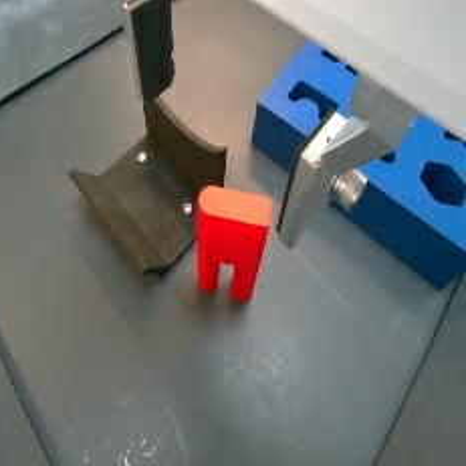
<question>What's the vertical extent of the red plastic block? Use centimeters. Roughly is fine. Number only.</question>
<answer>10</answer>
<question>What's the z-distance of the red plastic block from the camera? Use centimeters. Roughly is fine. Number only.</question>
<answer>22</answer>
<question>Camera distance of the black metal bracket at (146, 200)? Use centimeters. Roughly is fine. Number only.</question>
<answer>34</answer>
